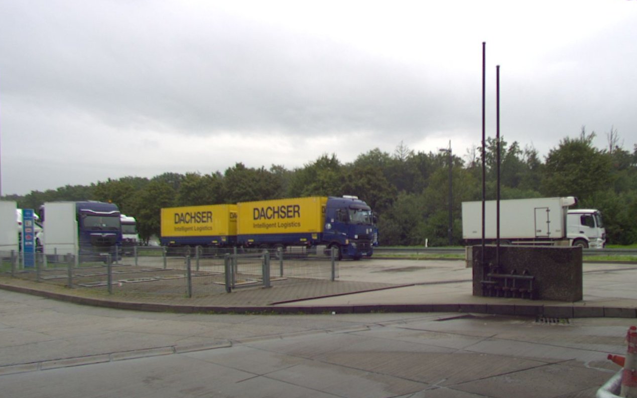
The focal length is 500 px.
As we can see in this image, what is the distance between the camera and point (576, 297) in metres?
8.92

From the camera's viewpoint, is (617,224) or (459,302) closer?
(459,302)

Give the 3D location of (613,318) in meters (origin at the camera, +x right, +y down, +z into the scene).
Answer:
(4.99, 1.96, 7.91)

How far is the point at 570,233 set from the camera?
3327 centimetres

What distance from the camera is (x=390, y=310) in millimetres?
9313

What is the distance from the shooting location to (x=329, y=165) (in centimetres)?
5690

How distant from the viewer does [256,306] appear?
9.81 metres

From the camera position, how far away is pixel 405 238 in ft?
173

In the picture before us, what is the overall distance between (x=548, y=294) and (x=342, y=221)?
21443 millimetres

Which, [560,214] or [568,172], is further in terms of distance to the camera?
[568,172]

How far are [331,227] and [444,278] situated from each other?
14564 mm

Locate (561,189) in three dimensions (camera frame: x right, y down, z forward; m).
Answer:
(20.42, -0.85, 40.34)

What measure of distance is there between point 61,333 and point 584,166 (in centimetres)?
4267

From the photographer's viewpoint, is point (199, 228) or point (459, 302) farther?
point (199, 228)

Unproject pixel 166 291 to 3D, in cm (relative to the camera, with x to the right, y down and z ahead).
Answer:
(-360, 217, 1233)

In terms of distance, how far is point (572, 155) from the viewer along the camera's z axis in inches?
1643

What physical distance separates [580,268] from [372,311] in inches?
162

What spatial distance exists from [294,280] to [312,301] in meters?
4.50

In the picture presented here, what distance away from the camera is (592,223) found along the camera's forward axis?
3227 centimetres

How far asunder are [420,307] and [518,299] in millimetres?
2062

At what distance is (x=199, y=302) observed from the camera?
35.6 ft

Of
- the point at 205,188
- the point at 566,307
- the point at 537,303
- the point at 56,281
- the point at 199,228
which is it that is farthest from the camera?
the point at 205,188

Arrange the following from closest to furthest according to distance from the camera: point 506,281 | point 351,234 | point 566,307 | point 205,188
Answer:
1. point 566,307
2. point 506,281
3. point 351,234
4. point 205,188
